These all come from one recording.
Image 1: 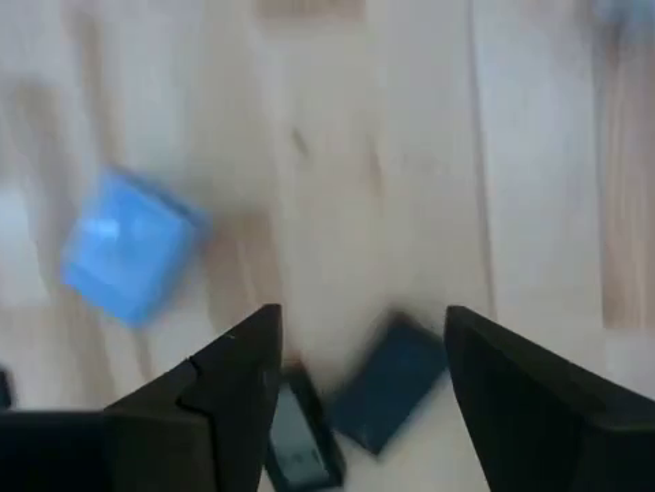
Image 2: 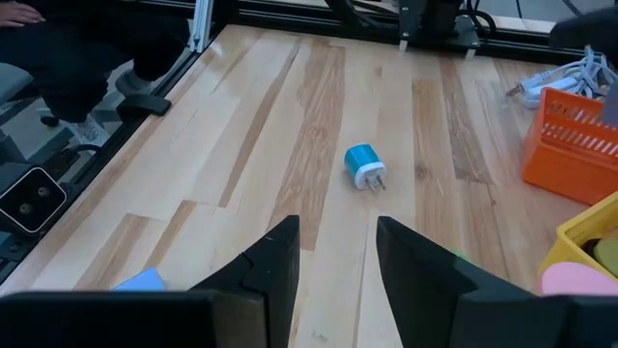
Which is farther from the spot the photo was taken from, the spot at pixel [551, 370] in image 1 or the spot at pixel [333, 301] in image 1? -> the spot at pixel [333, 301] in image 1
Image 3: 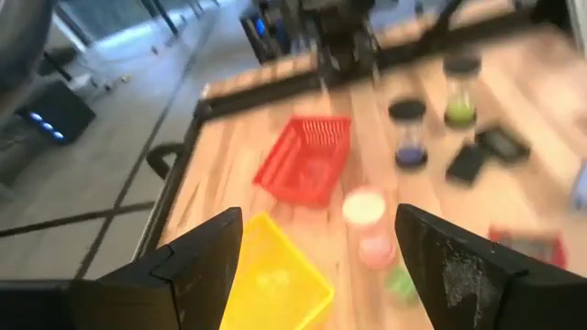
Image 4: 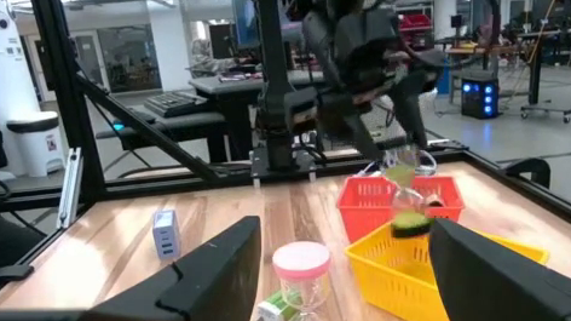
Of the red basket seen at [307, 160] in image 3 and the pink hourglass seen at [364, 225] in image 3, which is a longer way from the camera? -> the red basket
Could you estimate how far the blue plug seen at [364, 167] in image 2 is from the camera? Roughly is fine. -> approximately 30 centimeters
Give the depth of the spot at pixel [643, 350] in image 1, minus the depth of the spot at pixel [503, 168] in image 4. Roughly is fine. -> -45 centimeters
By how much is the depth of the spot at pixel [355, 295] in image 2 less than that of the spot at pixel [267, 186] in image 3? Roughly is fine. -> 18 centimeters
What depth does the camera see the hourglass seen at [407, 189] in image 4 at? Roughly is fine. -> approximately 39 centimeters
